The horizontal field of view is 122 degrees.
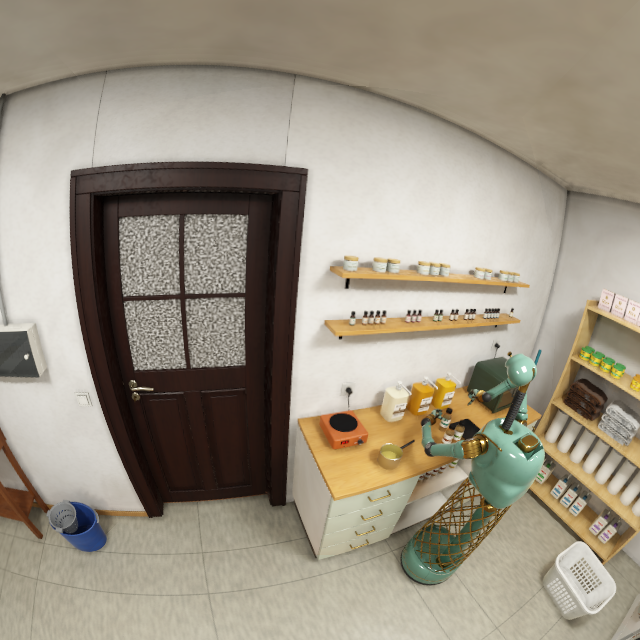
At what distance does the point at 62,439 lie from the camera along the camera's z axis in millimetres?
1180

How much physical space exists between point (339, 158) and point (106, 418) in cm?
171.8

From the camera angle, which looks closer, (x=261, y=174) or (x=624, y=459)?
(x=261, y=174)

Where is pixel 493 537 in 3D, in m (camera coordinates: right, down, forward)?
(1.314, 1.647, 1.574)

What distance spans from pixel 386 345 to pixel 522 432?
88.3cm

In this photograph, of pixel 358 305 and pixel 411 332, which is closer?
pixel 358 305

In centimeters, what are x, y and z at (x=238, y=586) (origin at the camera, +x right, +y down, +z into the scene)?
(-48.7, 159.1, 123.9)

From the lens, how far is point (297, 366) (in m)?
1.52

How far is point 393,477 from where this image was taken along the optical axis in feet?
4.16

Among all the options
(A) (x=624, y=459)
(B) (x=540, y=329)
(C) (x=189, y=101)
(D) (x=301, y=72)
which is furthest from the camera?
(B) (x=540, y=329)

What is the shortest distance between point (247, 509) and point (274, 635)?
38.11 inches

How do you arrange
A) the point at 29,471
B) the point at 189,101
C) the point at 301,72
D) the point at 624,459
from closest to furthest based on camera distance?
the point at 189,101, the point at 301,72, the point at 29,471, the point at 624,459

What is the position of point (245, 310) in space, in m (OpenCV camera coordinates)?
(-0.365, -0.046, 1.434)

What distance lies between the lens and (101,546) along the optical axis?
3.898 feet

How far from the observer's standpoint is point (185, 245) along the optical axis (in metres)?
1.24

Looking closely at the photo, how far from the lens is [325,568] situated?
1.44m

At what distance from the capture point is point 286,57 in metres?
0.83

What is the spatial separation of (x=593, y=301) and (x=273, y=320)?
7.443 ft

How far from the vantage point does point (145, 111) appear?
85.3cm

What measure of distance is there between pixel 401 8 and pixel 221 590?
2.67 meters

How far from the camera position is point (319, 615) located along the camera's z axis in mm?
1114

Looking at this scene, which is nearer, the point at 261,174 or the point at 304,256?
the point at 261,174

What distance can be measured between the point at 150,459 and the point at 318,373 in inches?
48.16
